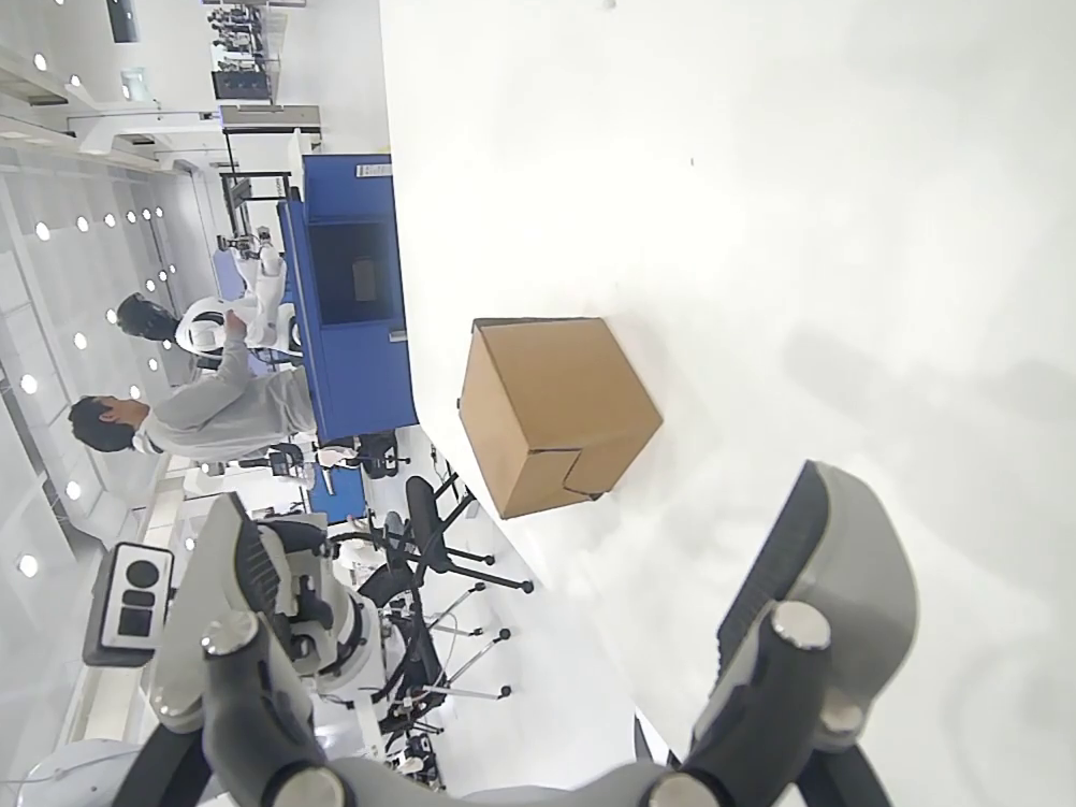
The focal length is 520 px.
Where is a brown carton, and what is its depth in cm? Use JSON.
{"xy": [554, 412], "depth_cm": 26.9}
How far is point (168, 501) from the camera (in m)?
5.806
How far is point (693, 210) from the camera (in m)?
0.236
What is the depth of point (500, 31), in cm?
36.2
